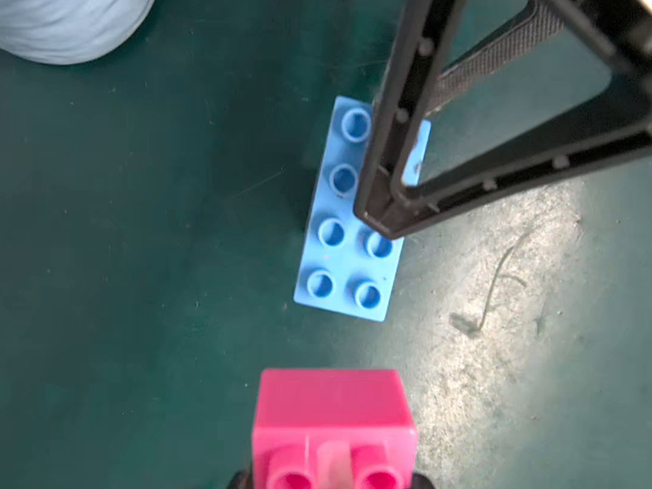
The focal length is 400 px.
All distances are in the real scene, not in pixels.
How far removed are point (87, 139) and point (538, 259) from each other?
232 mm

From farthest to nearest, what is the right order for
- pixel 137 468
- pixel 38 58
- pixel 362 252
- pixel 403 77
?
pixel 137 468
pixel 38 58
pixel 362 252
pixel 403 77

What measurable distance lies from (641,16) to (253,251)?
16.6cm

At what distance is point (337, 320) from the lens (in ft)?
0.689

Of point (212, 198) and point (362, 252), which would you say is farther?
point (212, 198)

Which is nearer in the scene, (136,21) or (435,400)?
(136,21)

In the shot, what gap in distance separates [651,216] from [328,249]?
0.183 meters

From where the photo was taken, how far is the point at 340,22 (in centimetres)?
19.8

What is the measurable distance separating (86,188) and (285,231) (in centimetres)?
9.7

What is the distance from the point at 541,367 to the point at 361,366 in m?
0.100

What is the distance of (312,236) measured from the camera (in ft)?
0.513

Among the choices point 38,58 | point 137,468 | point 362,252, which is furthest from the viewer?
point 137,468

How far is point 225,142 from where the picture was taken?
200 millimetres

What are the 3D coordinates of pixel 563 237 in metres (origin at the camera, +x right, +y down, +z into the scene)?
(0.126, -0.003, 0.212)

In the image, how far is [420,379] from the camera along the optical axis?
0.215 m

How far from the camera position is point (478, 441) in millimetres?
220

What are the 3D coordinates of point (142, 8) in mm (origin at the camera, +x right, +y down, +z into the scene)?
(-79, -95, 183)

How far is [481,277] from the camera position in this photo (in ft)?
0.696

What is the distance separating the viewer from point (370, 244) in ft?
0.508

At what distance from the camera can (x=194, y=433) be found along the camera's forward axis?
0.695 feet

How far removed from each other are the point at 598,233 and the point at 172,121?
22.4 cm

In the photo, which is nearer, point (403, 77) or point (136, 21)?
point (403, 77)

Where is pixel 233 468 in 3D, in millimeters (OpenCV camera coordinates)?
(-50, 115, 215)
